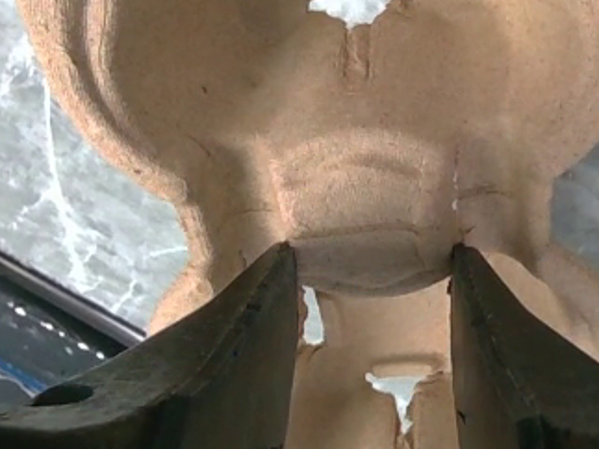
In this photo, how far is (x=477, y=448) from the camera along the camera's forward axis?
0.10 m

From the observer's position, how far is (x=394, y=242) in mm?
138

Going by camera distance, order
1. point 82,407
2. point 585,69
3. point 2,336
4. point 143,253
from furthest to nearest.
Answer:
point 2,336
point 143,253
point 585,69
point 82,407

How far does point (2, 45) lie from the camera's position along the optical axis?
29.1 centimetres

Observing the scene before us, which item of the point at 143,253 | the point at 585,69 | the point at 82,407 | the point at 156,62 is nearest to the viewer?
the point at 82,407

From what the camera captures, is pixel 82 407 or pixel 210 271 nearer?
pixel 82 407

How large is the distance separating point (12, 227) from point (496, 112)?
0.29 meters

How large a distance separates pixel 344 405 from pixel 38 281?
0.833 feet

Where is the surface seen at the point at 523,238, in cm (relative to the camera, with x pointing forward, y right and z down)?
(13.6, 4.3, 0.3)

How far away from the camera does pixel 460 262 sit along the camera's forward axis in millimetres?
130

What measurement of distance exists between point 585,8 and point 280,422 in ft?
0.28

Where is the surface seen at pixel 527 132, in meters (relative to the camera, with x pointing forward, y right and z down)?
(0.127, 0.041, -0.016)

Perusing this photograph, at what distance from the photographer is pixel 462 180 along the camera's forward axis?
0.444 ft

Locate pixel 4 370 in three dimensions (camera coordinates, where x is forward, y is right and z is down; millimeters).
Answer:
(450, -167, 82)

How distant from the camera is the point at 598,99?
11.5cm

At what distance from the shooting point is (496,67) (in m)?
0.14

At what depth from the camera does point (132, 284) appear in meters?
0.35

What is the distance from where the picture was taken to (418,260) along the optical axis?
0.457ft

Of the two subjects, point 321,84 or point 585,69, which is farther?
point 321,84

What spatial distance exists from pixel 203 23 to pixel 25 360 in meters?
0.34

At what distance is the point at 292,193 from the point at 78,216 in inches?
8.58

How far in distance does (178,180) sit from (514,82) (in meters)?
0.06
